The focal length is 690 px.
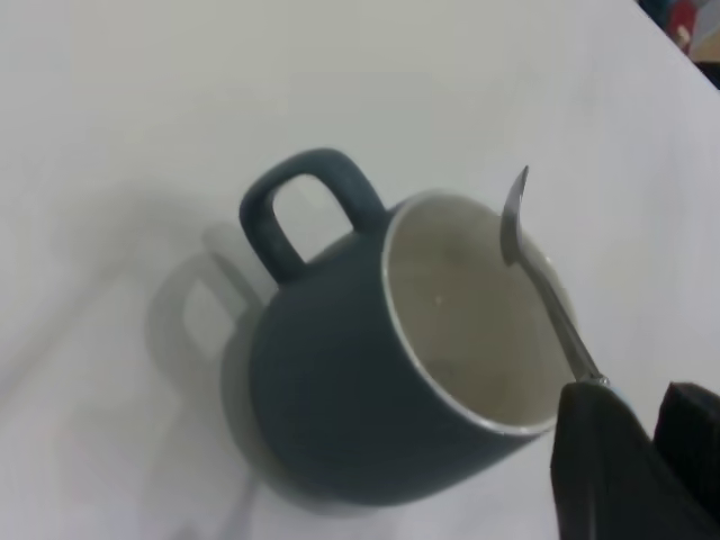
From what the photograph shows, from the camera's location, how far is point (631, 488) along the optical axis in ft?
0.306

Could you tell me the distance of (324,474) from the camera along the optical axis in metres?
0.236

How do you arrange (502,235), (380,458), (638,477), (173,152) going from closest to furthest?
(638,477)
(380,458)
(502,235)
(173,152)

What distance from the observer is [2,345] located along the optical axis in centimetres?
21.8

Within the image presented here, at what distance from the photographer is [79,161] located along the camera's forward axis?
0.855ft

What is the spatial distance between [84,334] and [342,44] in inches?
8.84

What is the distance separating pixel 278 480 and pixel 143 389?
0.058 metres

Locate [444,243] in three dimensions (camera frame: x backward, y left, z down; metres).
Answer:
(-0.242, -0.027, -0.012)

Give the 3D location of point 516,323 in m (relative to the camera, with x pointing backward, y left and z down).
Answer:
(-0.242, -0.052, 0.016)

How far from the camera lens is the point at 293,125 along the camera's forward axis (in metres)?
0.334

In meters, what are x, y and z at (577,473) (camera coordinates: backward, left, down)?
(-0.111, -0.034, 0.031)

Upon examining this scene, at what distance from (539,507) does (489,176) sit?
18.9cm

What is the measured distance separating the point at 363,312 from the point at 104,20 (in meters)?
0.190

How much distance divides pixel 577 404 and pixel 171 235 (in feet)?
0.628

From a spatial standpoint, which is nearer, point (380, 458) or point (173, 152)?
point (380, 458)

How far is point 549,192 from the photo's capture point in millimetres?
436

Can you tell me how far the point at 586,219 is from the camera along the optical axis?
0.447 m

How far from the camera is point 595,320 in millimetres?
404

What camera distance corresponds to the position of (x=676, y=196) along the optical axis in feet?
1.756

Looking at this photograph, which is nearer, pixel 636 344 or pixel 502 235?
pixel 502 235

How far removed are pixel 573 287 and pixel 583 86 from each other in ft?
0.653

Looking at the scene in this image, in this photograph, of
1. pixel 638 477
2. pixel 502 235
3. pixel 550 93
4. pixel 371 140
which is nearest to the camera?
pixel 638 477

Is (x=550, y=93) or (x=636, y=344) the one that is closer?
(x=636, y=344)
